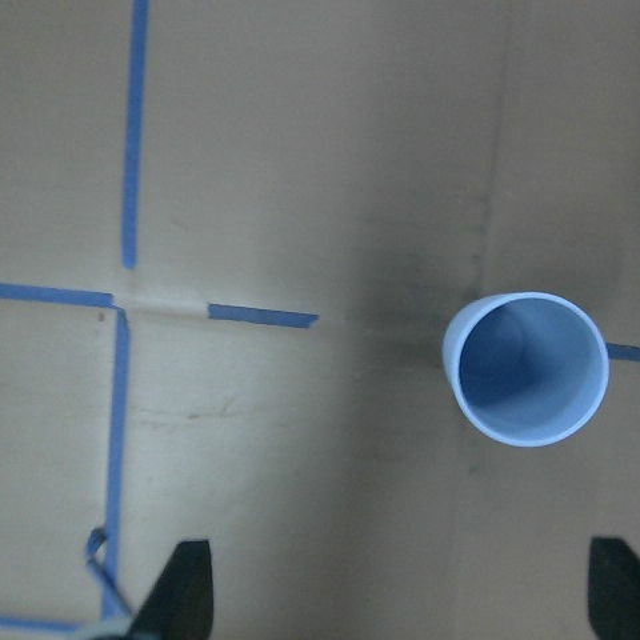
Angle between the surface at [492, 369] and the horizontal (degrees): 3
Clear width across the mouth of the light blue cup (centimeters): 7.4
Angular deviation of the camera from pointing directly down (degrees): 7
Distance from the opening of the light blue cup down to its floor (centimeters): 10.5
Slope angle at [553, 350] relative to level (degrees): 84
